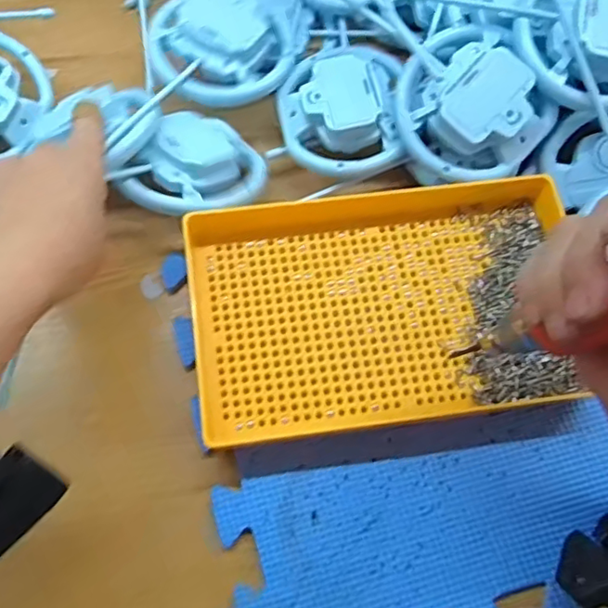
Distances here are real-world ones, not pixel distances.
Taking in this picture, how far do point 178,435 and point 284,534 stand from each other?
0.090 metres

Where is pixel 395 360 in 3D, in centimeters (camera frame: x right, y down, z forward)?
(5.8, 3.6, 37.3)

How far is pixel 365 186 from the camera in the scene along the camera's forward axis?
42.1cm

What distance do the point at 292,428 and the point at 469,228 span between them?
18.4cm

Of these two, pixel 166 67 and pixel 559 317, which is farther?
pixel 166 67

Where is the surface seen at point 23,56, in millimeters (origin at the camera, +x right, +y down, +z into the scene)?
(-209, -184, 429)

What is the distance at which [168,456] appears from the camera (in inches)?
14.45

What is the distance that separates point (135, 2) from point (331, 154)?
0.707 ft

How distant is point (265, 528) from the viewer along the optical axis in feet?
1.123

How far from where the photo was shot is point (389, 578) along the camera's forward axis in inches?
13.37

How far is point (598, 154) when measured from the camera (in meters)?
0.405

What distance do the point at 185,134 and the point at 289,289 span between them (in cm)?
12.5

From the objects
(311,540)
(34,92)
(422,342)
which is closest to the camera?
(311,540)

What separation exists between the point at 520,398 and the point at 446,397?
42 millimetres

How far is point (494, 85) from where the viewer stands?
1.247ft

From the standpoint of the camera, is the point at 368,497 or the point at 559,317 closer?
the point at 559,317

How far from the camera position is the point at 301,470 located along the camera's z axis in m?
0.358

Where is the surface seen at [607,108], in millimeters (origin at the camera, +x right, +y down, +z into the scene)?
(195, -126, 386)

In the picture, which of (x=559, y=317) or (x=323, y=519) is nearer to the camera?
(x=559, y=317)

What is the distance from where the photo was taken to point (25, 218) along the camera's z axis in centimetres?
27.1

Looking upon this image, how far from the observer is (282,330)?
375 millimetres

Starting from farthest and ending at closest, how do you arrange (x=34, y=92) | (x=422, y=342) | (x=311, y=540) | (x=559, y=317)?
1. (x=34, y=92)
2. (x=422, y=342)
3. (x=311, y=540)
4. (x=559, y=317)

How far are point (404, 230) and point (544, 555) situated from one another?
0.219m
